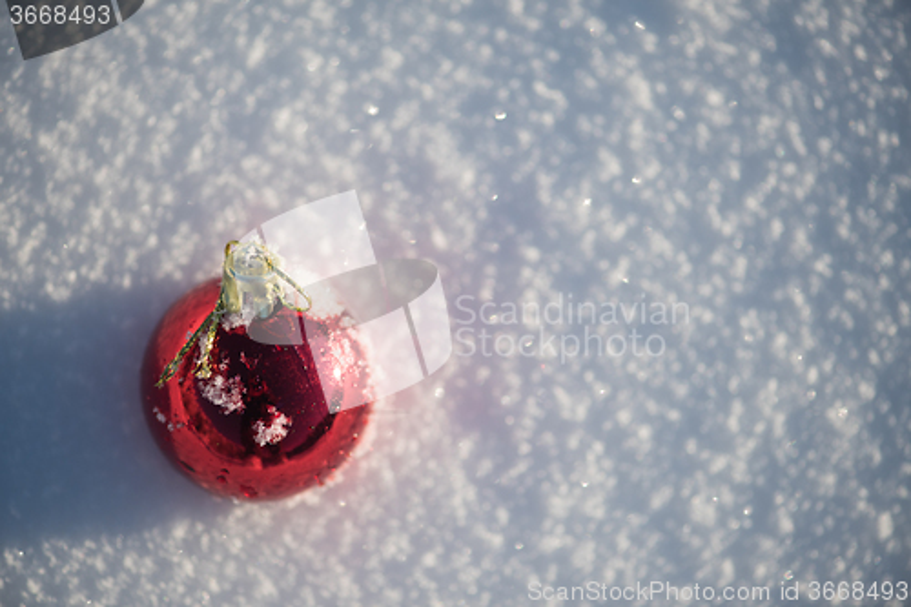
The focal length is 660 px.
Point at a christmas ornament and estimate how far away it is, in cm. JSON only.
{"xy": [255, 381], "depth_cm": 15.9}
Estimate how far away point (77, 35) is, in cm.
21.1
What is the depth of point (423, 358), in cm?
18.4
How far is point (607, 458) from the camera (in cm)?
18.3
